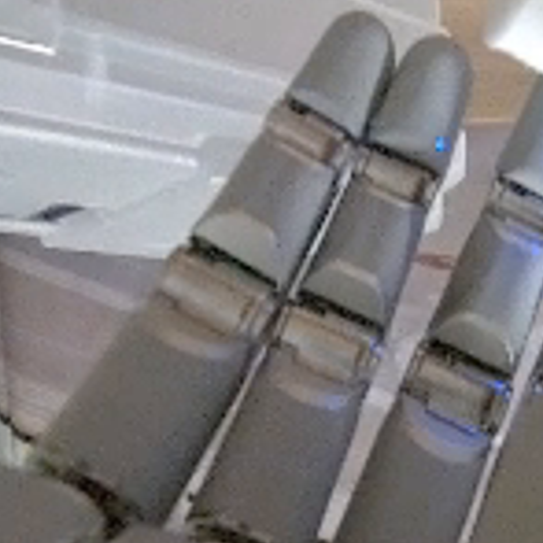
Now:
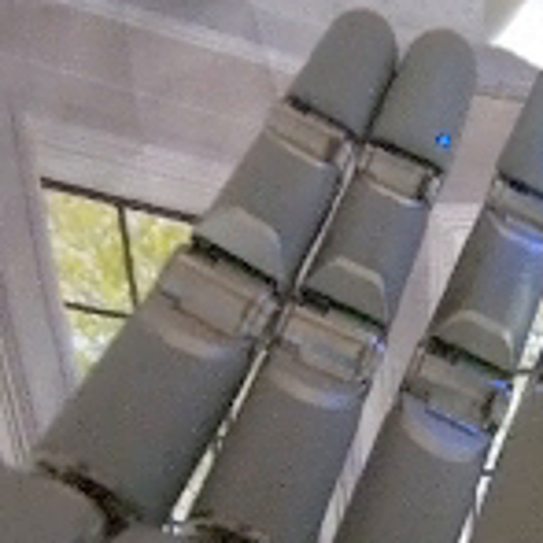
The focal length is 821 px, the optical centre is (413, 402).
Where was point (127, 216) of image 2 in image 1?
hidden
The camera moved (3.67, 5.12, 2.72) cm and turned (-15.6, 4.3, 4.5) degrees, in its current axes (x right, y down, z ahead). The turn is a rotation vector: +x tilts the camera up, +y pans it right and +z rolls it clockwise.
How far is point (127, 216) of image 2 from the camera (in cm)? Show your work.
Same point in image 1: hidden, so can't triangulate
Depth ≈ 52.6 cm
